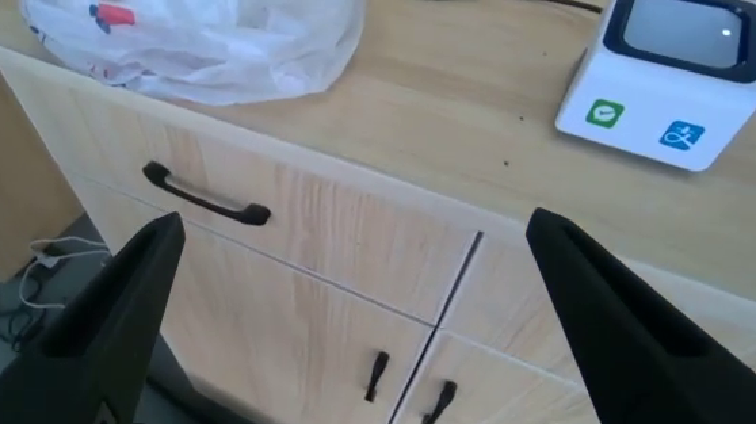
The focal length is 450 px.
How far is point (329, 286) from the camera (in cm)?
41.8
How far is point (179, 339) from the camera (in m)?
0.793
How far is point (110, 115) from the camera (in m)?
0.356
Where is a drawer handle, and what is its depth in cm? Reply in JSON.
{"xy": [206, 197], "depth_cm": 38.9}
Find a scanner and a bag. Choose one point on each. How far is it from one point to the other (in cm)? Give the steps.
Scanner: at (672, 75), depth ~ 26.4 cm
Bag: at (194, 39), depth ~ 24.9 cm
Gap across the image ~ 28.2 cm
Depth gap = 26.4 - 24.9 = 1.5 cm
Straight-line distance = sqrt(gap across the image**2 + depth gap**2) = sqrt(28.2**2 + 1.5**2) = 28.2 cm
